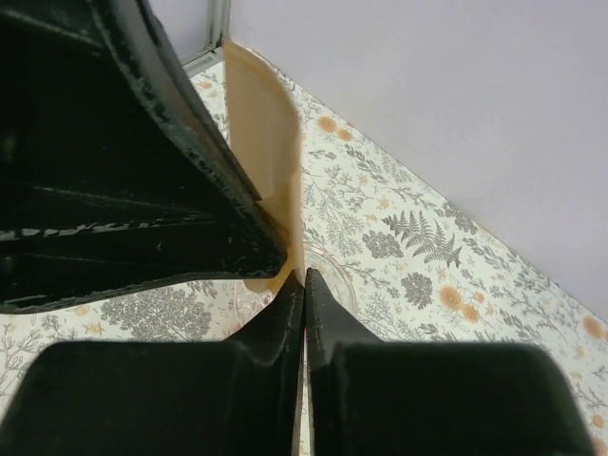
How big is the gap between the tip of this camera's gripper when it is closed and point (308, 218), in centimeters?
45.7

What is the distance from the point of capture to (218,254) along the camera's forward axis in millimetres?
109

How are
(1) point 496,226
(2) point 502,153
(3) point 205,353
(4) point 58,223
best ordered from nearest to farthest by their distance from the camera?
1. (3) point 205,353
2. (4) point 58,223
3. (2) point 502,153
4. (1) point 496,226

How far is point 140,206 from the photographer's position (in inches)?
3.48

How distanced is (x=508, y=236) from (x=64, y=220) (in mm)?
739

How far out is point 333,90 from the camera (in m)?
0.711

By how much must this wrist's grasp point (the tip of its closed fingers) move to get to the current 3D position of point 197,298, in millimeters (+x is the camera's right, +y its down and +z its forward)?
(-145, 69, 345)

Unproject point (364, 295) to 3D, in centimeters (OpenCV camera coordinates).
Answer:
(8.6, 9.7, 56.6)

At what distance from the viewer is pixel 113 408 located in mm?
30

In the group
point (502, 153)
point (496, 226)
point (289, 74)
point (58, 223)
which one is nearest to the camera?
point (58, 223)

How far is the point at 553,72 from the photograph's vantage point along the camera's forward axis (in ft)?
1.586

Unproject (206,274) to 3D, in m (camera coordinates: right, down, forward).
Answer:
(-0.030, 0.013, 0.112)

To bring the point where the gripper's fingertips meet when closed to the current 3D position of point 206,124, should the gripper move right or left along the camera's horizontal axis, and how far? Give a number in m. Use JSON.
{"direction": "left", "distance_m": 0.022}

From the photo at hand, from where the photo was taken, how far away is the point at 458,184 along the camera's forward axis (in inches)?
26.77

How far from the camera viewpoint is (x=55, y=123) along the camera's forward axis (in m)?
0.070

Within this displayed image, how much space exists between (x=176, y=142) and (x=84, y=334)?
45.5cm

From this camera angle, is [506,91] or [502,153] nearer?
[506,91]

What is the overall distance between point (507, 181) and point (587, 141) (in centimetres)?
12.7

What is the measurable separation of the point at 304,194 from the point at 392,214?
162mm

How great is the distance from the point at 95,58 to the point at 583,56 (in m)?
0.576

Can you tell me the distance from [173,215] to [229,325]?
42.2cm

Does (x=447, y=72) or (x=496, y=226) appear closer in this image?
(x=447, y=72)

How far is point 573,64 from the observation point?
1.529 ft

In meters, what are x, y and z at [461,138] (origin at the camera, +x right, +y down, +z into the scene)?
(0.257, -0.157, 0.619)

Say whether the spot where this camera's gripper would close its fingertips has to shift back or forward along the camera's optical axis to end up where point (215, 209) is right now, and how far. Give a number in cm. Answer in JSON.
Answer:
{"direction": "back", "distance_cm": 5.2}

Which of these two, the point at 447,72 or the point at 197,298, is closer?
the point at 197,298

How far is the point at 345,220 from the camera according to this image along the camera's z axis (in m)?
0.622
